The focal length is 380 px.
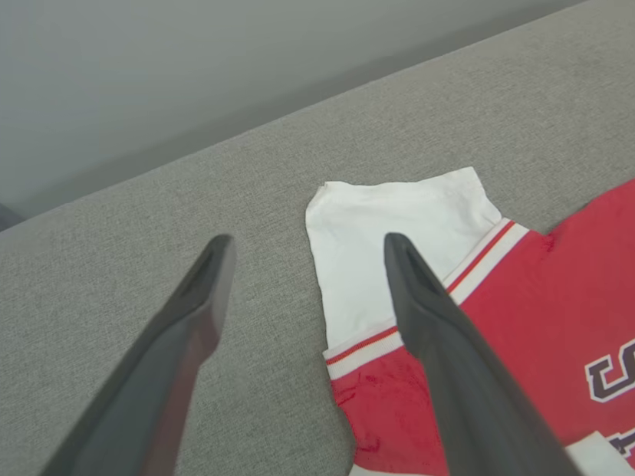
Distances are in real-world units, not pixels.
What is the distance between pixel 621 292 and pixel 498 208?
3.67 inches

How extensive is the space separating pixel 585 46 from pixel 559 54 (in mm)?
34

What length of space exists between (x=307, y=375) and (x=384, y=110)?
236 mm

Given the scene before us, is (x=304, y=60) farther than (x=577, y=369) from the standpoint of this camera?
Yes

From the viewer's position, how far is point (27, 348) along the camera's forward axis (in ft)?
0.787

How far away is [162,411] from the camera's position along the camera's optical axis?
0.062 m

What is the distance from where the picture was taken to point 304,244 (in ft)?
0.884

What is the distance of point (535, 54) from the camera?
1.230 ft

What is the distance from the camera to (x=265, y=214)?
0.924 ft

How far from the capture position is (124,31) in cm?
37.8

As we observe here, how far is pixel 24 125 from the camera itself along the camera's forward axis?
1.392 feet

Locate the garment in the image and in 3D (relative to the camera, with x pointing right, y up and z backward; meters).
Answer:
(610, 264), at (0.199, -0.018, -0.261)

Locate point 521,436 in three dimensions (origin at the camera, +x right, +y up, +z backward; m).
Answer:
(0.030, -0.029, -0.057)

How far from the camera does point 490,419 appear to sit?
0.060 meters

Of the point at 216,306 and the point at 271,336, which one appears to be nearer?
the point at 216,306

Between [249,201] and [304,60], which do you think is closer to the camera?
[249,201]

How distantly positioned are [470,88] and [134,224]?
12.59 inches

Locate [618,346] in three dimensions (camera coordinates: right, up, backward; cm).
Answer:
(18.8, -6.7, -24.1)
